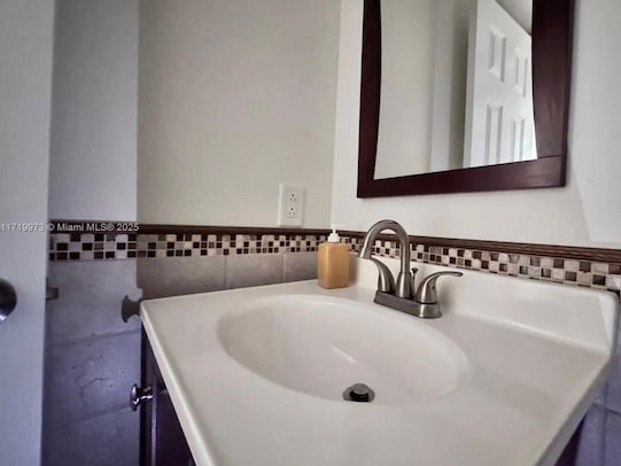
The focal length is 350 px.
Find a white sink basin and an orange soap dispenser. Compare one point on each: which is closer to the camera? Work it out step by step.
White sink basin: at (342, 348), depth ≈ 64.6 cm
Orange soap dispenser: at (333, 262), depth ≈ 79.2 cm
Comparison: 64.6 < 79.2
Closer: white sink basin
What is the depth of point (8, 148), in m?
0.467
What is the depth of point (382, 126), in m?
0.877
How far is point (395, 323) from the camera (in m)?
0.602
